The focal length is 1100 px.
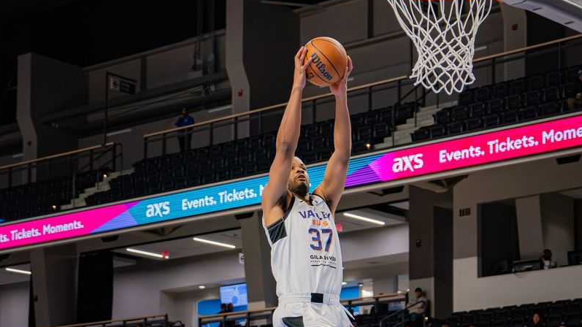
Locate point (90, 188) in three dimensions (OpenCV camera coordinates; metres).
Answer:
(-4.63, 0.58, 25.55)

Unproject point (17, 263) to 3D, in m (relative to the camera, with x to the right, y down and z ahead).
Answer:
(-7.51, 2.76, 30.38)

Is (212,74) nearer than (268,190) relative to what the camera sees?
No

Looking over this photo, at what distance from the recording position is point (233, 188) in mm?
20940

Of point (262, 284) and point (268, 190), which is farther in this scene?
point (262, 284)

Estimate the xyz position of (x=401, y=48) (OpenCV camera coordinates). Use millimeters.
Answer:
(2481, -2587, 24836)

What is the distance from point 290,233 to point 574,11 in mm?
2152

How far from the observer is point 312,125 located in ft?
71.1

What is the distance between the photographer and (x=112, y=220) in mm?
22726

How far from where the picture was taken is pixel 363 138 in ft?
66.1

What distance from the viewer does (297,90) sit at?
19.0 feet

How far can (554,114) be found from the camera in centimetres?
1733

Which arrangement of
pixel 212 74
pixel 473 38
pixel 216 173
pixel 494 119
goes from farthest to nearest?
pixel 212 74 > pixel 216 173 > pixel 494 119 > pixel 473 38

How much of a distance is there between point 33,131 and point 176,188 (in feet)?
26.4

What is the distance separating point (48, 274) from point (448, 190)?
1050 centimetres

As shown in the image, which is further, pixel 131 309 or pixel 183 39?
pixel 131 309

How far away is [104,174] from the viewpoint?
2575 cm

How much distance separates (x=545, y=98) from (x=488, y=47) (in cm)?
518

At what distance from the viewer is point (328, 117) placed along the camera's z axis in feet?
81.2

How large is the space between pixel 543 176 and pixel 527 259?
1.61 m

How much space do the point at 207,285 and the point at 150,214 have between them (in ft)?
30.6

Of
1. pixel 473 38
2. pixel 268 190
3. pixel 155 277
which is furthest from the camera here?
pixel 155 277

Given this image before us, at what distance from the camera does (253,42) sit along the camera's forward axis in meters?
25.1
